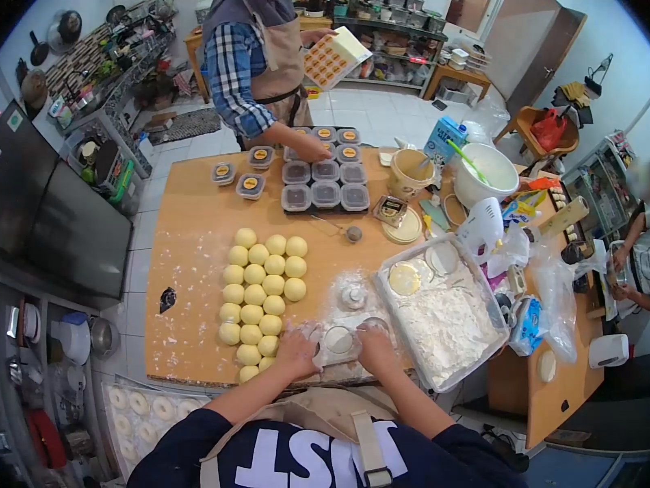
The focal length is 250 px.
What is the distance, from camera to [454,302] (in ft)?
1.98

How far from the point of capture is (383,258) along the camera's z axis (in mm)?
668

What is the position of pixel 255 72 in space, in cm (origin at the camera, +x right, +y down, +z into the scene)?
(-20.2, -49.9, 58.1)

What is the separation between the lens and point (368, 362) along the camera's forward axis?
1.528 feet

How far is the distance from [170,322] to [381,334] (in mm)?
543

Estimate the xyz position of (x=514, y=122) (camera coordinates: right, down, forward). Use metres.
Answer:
(1.842, -1.210, 1.707)

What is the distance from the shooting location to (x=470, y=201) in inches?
25.54

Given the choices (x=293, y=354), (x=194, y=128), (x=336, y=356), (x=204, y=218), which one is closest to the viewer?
(x=293, y=354)

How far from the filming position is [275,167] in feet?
2.54

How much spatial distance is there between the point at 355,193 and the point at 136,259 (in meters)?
1.58

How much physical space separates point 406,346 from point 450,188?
21.68 inches

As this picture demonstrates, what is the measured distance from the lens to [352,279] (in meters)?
0.64

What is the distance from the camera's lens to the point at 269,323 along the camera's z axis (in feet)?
1.87

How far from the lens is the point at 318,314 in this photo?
60.2cm

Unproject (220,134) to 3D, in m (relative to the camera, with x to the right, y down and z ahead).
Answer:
(-0.846, -0.900, 1.772)

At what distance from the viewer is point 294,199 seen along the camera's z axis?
2.187ft

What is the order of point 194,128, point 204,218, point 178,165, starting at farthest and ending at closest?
point 194,128 → point 178,165 → point 204,218

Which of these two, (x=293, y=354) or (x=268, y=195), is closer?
(x=293, y=354)

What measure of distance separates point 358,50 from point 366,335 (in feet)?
3.32

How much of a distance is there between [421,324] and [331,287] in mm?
249

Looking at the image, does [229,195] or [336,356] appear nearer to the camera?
[336,356]

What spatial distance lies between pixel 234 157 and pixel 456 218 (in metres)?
0.75

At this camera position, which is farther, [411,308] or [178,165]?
[178,165]
